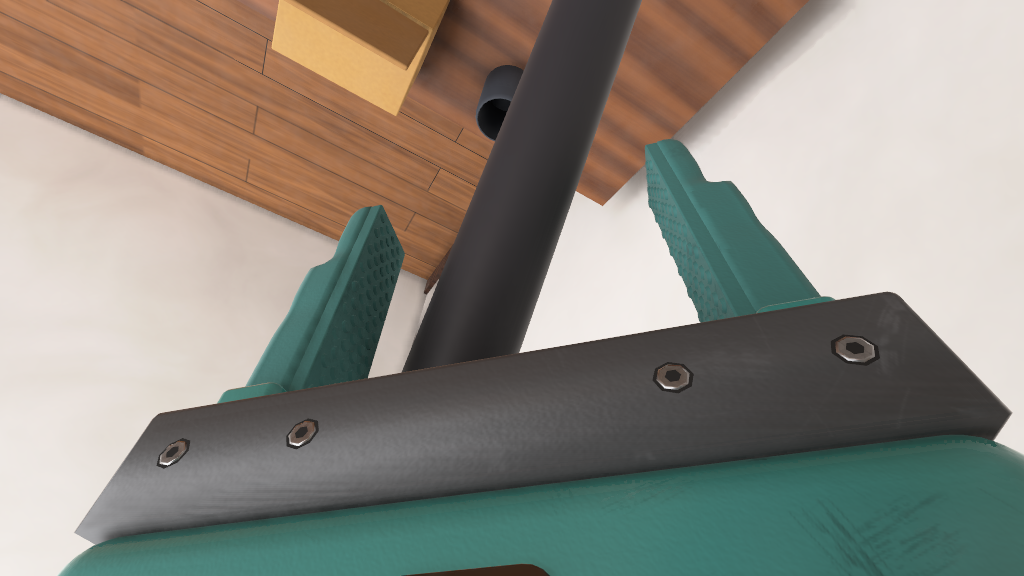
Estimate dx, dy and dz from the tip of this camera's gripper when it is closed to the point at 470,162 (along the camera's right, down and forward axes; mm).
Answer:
(-149, -420, 1554)

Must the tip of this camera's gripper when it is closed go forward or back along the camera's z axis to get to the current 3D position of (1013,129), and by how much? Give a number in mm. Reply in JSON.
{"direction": "forward", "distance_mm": 196}

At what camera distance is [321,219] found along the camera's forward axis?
2020 mm

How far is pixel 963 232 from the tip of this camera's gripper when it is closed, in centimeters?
38.2

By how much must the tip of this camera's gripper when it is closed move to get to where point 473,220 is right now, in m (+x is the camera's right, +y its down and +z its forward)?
(-0.011, 0.008, -0.022)

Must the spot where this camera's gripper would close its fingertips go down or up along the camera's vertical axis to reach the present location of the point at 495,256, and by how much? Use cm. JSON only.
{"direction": "down", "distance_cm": 1.9}

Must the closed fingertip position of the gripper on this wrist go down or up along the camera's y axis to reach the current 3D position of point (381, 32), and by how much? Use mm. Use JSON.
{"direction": "up", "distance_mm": 201}

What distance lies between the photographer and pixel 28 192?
1600 millimetres

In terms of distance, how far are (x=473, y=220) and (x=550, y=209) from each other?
0.069 feet

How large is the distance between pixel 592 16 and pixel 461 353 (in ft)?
0.35

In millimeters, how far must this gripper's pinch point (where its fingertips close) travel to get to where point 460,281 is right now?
40

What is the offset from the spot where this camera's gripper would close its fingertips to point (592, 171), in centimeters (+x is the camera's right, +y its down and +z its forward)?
(12.3, -15.4, 59.1)

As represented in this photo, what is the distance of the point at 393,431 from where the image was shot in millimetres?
63

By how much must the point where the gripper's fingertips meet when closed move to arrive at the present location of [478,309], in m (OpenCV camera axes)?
(-0.009, 0.032, -0.031)

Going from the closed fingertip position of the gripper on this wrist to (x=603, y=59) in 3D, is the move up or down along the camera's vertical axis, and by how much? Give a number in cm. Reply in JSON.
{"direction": "up", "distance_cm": 4.1}

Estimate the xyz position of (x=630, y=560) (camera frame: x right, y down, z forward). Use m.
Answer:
(0.011, 0.025, 0.044)

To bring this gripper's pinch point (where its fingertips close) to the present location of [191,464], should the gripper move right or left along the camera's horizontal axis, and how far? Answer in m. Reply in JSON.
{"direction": "left", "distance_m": 0.046}

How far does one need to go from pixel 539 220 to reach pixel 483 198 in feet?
0.05

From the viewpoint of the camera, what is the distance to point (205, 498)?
6.2cm

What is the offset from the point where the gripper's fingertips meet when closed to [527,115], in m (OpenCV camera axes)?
(0.003, -0.022, -0.016)
